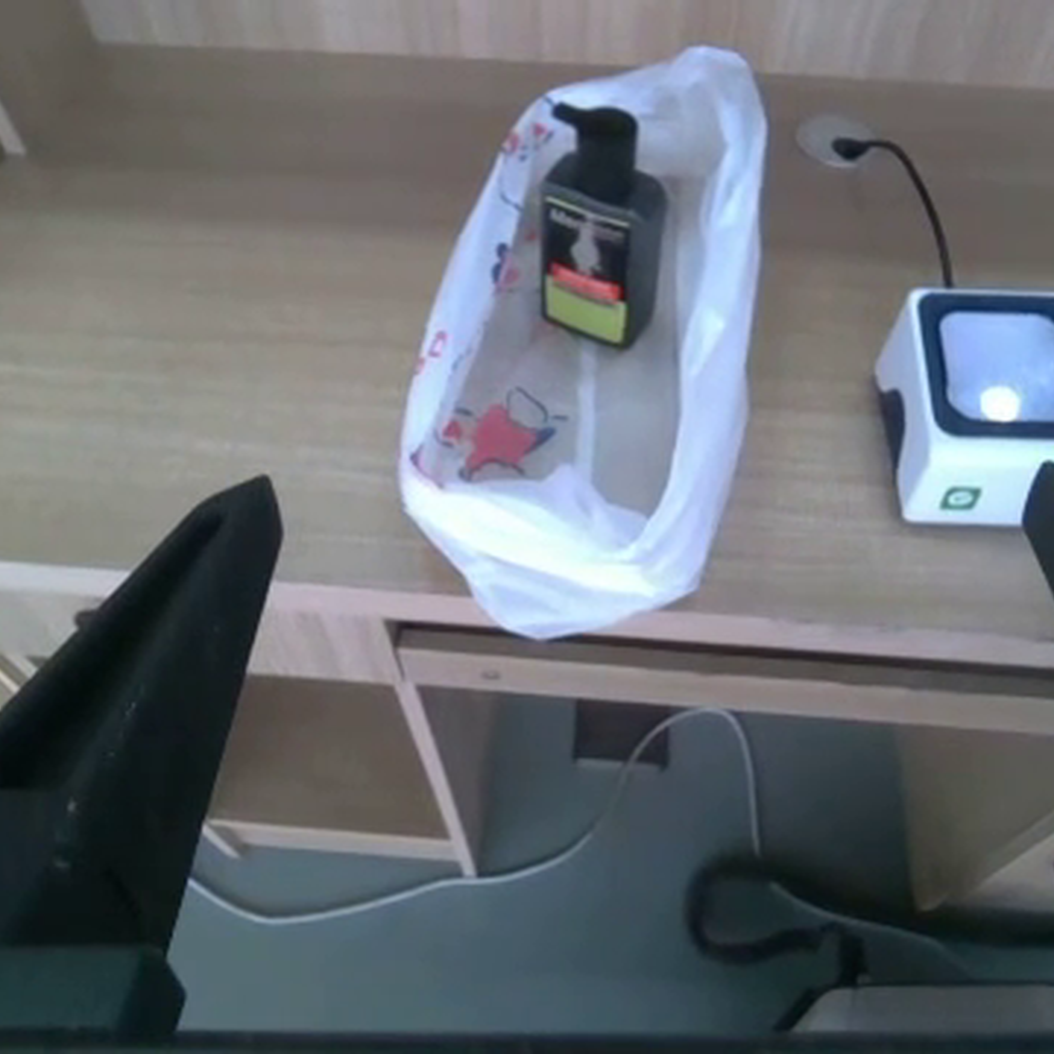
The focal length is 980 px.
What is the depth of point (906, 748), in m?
1.147
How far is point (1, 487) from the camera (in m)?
0.519
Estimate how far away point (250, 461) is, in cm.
52.9
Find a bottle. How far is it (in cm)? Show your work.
Pixel: (601, 200)
Endpoints: (588, 335), (614, 108)
Span in the image = sqrt((614 - 588)^2 + (335 - 108)^2) = 228 px
True span ≈ 12.7 cm
Distance from the camera = focal length * true span / span in the image = 980 * 12.7 / 228 = 54.6 cm
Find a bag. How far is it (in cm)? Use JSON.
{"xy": [569, 434], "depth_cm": 53.4}
